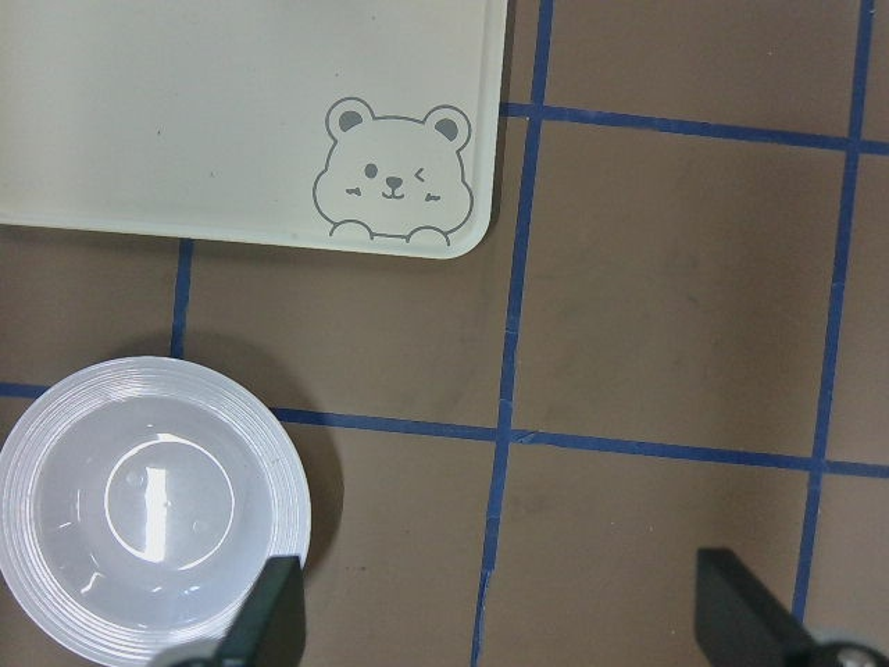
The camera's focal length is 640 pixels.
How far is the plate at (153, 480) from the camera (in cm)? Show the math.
Actual span ≈ 22.6 cm
Opposite edges: (26, 612), (257, 400)
Apparent span = √((257 - 26)² + (612 - 400)²) = 314 px
Distance = focal length × actual span / apparent span = 640 × 22.6 / 314 = 46.1 cm
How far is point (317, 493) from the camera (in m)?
0.481
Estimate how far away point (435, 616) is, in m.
0.486
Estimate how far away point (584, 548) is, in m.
0.486
